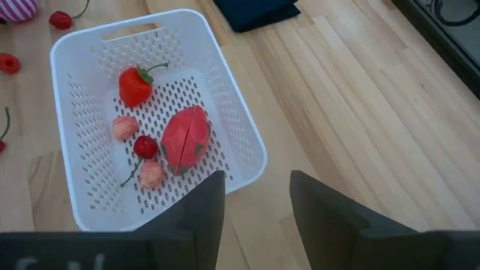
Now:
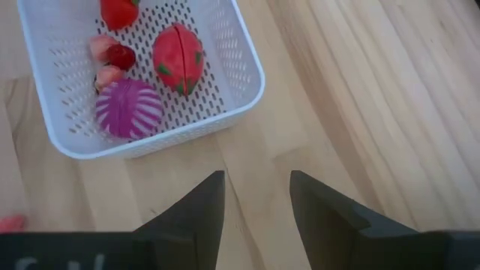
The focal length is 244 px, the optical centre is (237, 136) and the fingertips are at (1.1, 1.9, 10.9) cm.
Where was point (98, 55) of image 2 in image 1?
[120, 135]
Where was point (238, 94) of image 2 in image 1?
[244, 162]
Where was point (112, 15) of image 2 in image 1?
[130, 95]
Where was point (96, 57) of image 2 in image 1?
[117, 136]
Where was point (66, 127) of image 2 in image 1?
[88, 204]
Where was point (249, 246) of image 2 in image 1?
out of view
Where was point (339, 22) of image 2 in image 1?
[329, 88]
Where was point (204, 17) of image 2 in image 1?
[209, 92]
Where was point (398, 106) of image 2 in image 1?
[393, 161]
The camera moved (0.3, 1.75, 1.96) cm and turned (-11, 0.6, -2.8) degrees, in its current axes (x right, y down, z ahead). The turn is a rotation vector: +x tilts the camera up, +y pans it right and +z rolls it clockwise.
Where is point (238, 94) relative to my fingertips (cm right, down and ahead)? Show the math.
Match in image 1: (244, 162)
Lens distortion: small
Without the rotation = (244, 162) rotated by (11, -0.6, 2.8) degrees = (241, 115)
Disparity in y = 115 - 94 = 21 px
Pixels from centre = 115 - 136 = -21 px
Depth = (focal length · move down - pixels from centre · move ahead) / disparity = (244 · 1.75 - (-21) · 1.96) / 21 = (427 - (-41.16)) / 21 = 468.16 / 21 = 22.3 cm
Right of the camera = (x - centre x) · depth / focal length = (238 - 237) · 22.3 / 244 = 0.1 cm
Down from the camera = (y - centre y) · depth / focal length = (94 - 136) · 22.3 / 244 = -3.8 cm
From the fingertips = (right, down, depth) - fingertips = (0.1, -3.8, 22.3) - (1.1, 1.9, 10.9) = (-1.0, -5.7, 11.4) cm
Would the fingertips close on that exact spot? no
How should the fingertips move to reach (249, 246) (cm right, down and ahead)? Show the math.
Match in image 1: out of view, so can't triangulate
Depth by eye ≈ 23.0 cm
Right of the camera = (x - centre x) · depth / focal length = (249 - 237) · 23.0 / 244 = 1.1 cm
Down from the camera = (y - centre y) · depth / focal length = (246 - 136) · 23.0 / 244 = 10.4 cm
From the fingertips = (right, down, depth) - fingertips = (1.1, 10.4, 23.0) - (1.1, 1.9, 10.9) = (0.0, 8.5, 12.1) cm
Would the fingertips close on that exact spot? no
